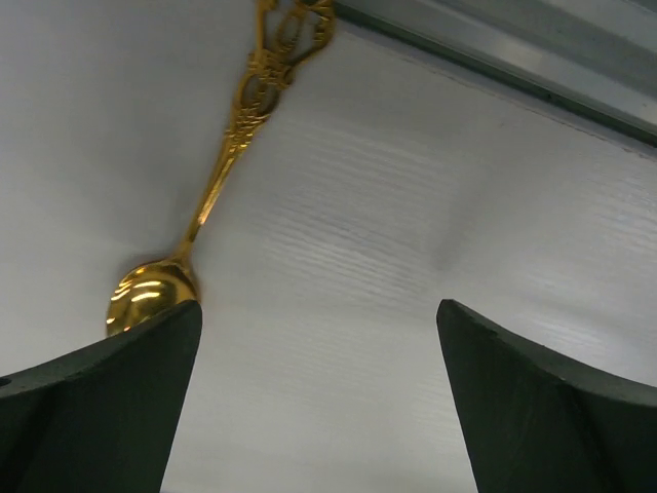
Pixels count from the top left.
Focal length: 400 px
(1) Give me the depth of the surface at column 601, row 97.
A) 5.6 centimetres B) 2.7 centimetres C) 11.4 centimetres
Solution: C) 11.4 centimetres
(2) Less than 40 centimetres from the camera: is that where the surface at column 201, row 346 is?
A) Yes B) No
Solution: A) Yes
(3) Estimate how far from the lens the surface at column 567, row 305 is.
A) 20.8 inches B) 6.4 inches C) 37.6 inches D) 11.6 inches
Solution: B) 6.4 inches
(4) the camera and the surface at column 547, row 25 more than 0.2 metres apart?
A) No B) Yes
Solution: A) No
